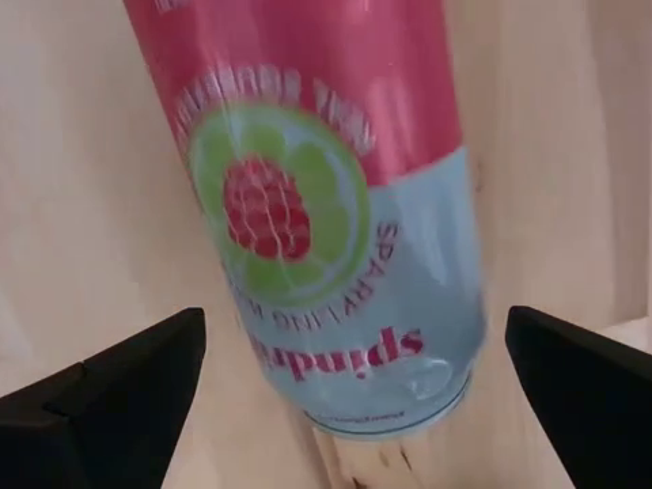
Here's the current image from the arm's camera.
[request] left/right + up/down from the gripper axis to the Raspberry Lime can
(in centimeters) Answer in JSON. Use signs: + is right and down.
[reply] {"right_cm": -1.3, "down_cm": -5.5}
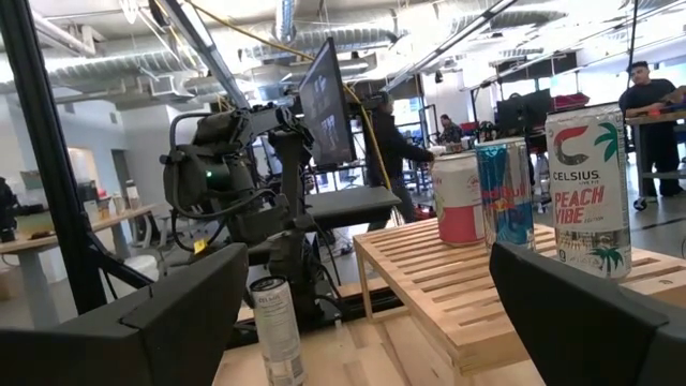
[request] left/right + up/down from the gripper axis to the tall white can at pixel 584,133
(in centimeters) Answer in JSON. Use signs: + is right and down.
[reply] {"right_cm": 19.5, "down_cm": -0.2}
